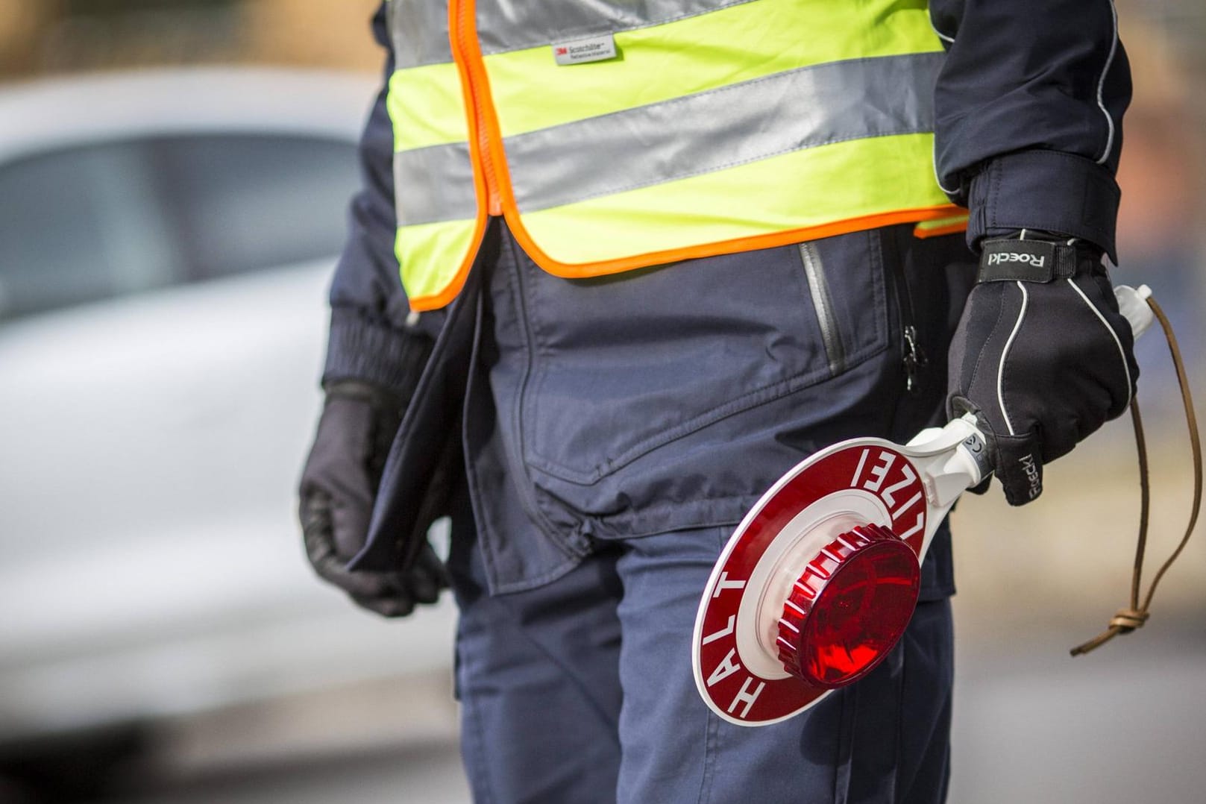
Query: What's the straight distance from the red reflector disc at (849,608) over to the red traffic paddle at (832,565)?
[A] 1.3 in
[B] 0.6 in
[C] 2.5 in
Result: [A] 1.3 in
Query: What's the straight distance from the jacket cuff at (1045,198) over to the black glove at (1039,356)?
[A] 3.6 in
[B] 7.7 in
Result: [A] 3.6 in
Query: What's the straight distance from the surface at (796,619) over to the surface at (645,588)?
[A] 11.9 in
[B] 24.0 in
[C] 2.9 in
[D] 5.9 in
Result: [D] 5.9 in
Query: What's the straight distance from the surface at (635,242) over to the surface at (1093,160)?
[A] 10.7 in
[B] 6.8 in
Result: [A] 10.7 in
